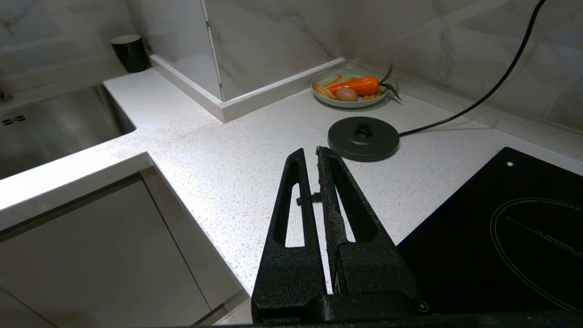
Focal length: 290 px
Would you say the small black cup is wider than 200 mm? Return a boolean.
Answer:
false
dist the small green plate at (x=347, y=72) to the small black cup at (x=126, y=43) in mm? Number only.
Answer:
677
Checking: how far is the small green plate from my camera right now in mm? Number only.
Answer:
821
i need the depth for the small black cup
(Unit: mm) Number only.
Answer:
897
